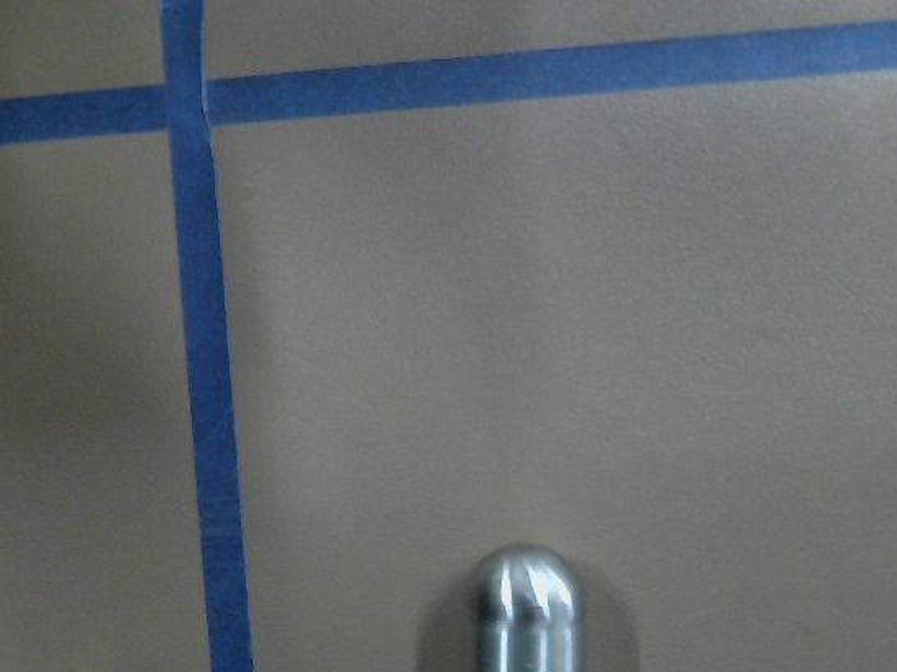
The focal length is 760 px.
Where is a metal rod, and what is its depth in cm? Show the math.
Pixel: (528, 599)
Opposite edges: (478, 666), (581, 666)
Span in pixels = 581 - 478 = 103 px
True span ≈ 2.2 cm
Distance = focal length × true span / span in pixels = 760 × 2.2 / 103 = 16.2 cm
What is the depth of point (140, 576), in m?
0.169
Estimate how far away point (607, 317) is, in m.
0.158
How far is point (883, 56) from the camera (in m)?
0.153
